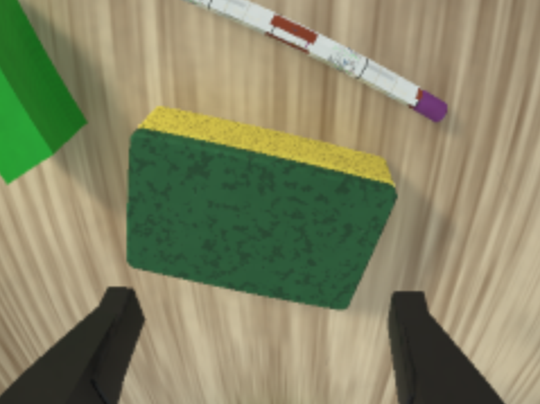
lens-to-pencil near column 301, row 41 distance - 130 millimetres
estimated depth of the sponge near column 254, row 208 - 142 millimetres
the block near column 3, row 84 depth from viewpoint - 122 millimetres
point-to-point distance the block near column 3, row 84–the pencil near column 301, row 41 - 99 millimetres
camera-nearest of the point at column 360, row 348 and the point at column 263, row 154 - the point at column 263, row 154
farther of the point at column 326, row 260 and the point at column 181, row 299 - the point at column 181, row 299
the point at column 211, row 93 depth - 150 millimetres
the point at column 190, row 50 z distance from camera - 142 millimetres
